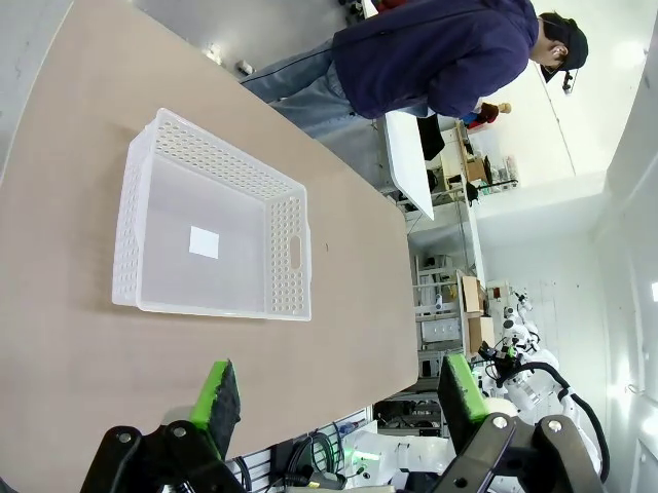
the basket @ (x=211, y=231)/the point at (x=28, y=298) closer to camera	the point at (x=28, y=298)
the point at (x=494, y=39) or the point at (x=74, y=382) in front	the point at (x=74, y=382)
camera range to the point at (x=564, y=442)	8 cm
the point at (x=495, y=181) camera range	454 cm
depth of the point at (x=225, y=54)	190 cm
